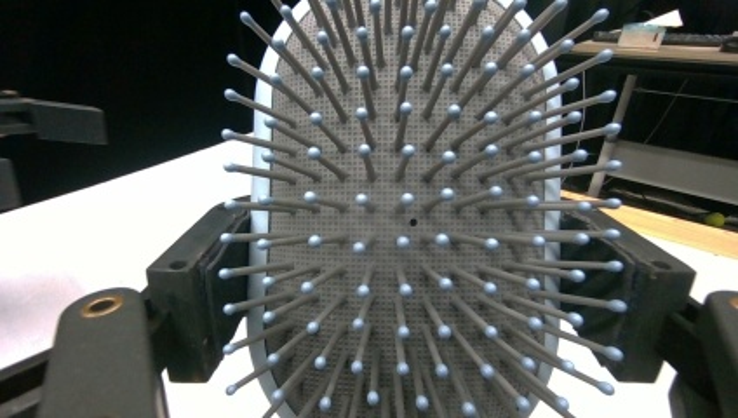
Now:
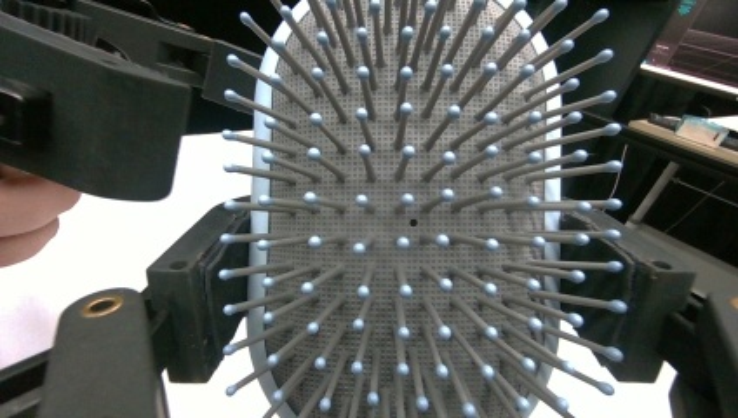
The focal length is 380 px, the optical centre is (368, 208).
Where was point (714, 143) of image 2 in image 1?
[655, 44]
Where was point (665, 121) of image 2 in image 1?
[609, 35]
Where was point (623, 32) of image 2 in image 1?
out of view
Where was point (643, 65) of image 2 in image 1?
out of view
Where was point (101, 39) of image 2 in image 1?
out of view
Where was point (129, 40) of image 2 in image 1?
out of view
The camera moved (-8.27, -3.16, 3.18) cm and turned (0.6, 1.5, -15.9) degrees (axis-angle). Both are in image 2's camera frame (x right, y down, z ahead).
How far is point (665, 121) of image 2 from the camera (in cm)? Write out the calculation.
Match in image 1: (609, 35)
Lens distortion: small
Corrected for the turn = (609, 35) rotated by (-0.6, -1.5, 15.9) degrees = (631, 112)
Parallax in x = 631 - 665 = -34 px
Pixels from centre = 631 - 368 = 263 px
Depth = (focal length * move right - pixels from centre * move ahead) / parallax = (380 * (-8.27) - 263 * 3.18) / (-34) = (-3142.6 - 836.34) / (-34) = -3978.94 / (-34) = 117.0 cm
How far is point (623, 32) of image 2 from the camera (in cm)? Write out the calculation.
Match in image 1: out of view, so can't triangulate
Depth by eye: about 130.8 cm
